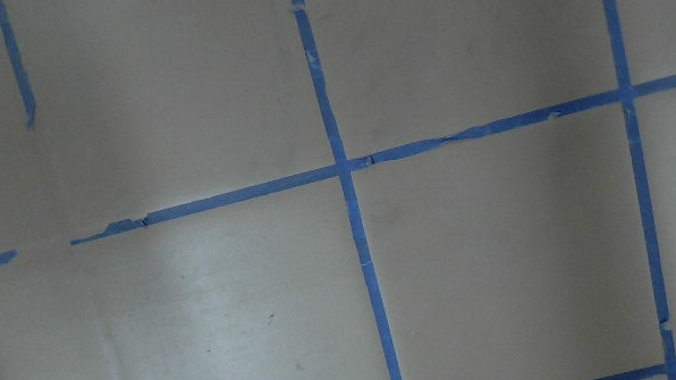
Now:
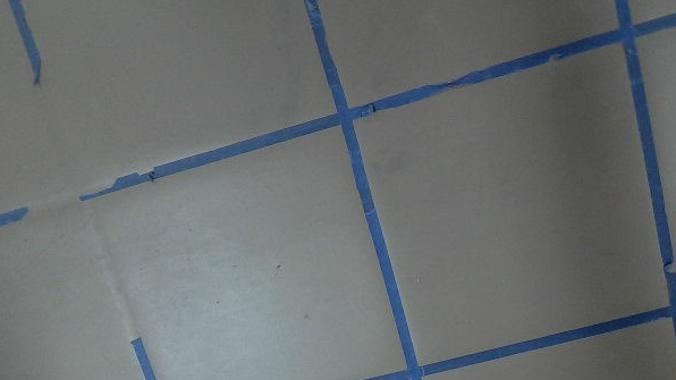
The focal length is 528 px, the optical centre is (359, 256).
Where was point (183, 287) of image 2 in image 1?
[173, 335]
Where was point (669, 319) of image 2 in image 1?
[664, 376]
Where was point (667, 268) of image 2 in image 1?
[663, 325]
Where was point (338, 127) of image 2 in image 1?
[336, 178]
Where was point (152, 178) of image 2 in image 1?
[145, 224]
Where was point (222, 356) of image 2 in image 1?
out of view
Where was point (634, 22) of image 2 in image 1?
[633, 82]
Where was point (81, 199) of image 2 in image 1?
[71, 243]
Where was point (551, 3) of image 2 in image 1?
[551, 63]
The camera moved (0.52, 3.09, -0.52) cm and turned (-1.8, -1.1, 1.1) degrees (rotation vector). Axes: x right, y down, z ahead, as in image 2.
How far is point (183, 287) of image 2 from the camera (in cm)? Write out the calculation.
Same point in image 1: (173, 335)
Lens distortion: small
Corrected for the turn = (173, 335) rotated by (1.8, 1.1, -1.1) degrees = (186, 321)
Shift in y = 321 - 287 = 34 px
Pixels from centre = 321 - 256 = 65 px
Depth = (focal length · move down - pixels from centre · move ahead) / shift = (528 · 3.09 - 65 · (-0.52)) / 34 = (1631.52 - (-33.8)) / 34 = 1665.32 / 34 = 49.0 cm
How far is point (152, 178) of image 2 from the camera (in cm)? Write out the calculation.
Same point in image 1: (145, 224)
Lens distortion: small
Corrected for the turn = (145, 224) rotated by (1.8, 1.1, -1.1) degrees = (156, 212)
Shift in y = 212 - 178 = 34 px
Pixels from centre = 212 - 256 = -44 px
Depth = (focal length · move down - pixels from centre · move ahead) / shift = (528 · 3.09 - (-44) · (-0.52)) / 34 = (1631.52 - 22.88) / 34 = 1608.64 / 34 = 47.3 cm
